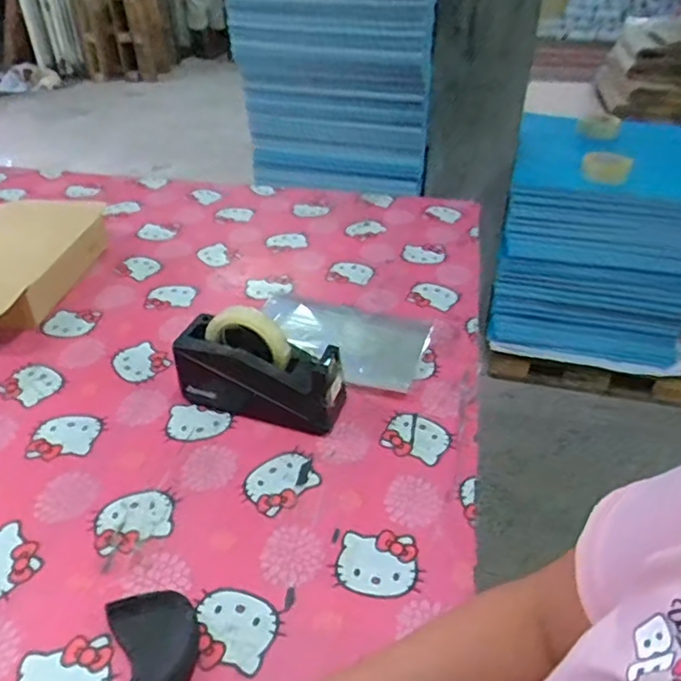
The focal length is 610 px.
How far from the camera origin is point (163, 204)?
1.323 metres

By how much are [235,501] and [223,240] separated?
63.0 cm

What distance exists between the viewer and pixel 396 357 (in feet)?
2.736

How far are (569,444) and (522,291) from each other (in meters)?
0.484

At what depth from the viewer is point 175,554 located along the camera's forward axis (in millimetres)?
616

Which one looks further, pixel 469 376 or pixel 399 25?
pixel 399 25

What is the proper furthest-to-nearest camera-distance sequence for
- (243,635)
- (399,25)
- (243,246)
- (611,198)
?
(611,198), (399,25), (243,246), (243,635)

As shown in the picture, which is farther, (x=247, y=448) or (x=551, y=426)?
(x=551, y=426)

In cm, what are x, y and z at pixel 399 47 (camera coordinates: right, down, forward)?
(14.7, -72.6, 150.5)

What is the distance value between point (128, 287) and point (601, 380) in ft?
4.808

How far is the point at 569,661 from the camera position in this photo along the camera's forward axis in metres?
0.289

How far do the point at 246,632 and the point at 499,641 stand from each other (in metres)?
0.240

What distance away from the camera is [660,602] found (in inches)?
10.22

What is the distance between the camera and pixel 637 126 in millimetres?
2045

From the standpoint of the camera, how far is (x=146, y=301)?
3.333 ft

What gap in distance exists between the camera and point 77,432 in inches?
29.78

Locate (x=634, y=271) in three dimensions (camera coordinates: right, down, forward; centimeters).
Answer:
(85.4, -20.0, 176.7)

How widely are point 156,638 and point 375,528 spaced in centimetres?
23.3

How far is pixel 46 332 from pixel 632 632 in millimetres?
897

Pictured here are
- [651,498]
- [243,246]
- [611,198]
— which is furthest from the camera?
[611,198]

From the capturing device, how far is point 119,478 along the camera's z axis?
70.6 centimetres

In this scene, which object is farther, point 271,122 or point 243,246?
point 271,122

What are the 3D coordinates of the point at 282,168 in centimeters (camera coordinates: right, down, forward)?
(-19.4, -57.1, 202.4)
